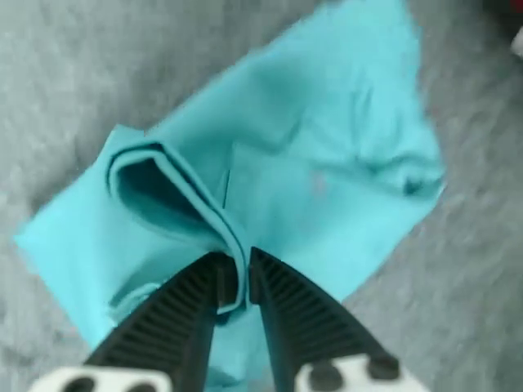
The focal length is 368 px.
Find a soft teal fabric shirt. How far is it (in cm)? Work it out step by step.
Position in the image: (327, 155)
Endpoints: (182, 105), (356, 289)
Size in pixels = √((356 − 182)² + (289 − 105)²) = 253 px
Actual size ≈ 12.0 cm
Distance = focal length × actual size / size in pixels = 368 × 12.0 / 253 = 17.5 cm
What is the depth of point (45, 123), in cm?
18.8
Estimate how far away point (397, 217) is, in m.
0.17
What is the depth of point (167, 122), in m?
0.17
